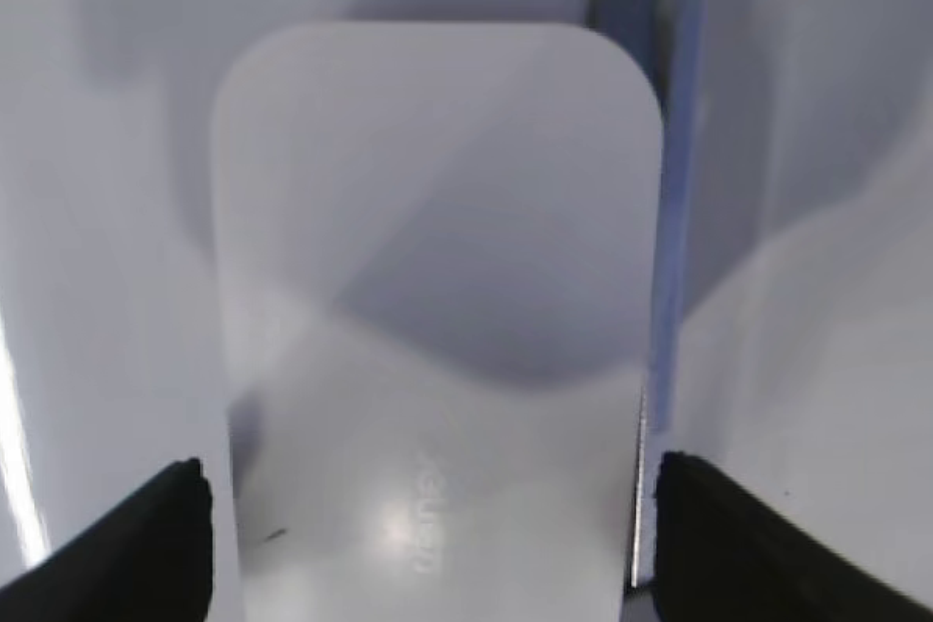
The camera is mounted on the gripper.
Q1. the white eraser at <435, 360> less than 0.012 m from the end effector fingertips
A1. No

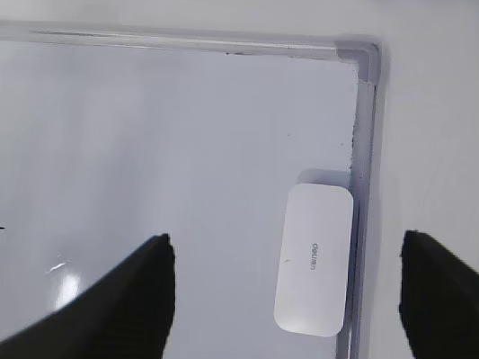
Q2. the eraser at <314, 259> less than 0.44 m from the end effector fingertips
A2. Yes

